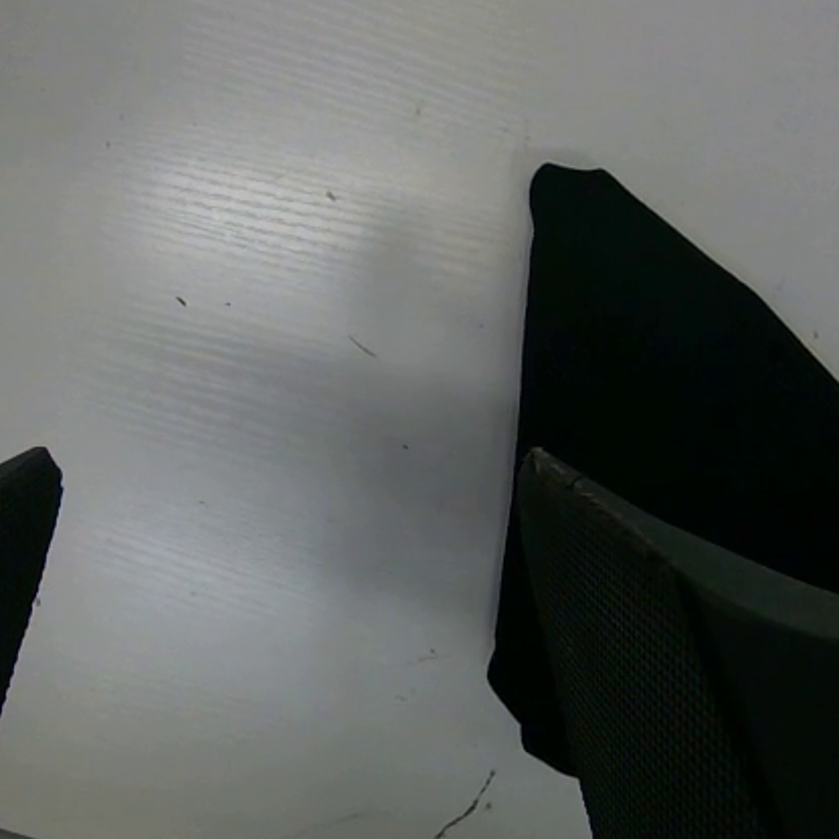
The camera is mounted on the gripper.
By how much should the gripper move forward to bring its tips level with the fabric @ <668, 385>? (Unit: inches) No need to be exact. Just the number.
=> 4
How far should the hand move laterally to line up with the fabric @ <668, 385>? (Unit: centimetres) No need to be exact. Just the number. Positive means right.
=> 14
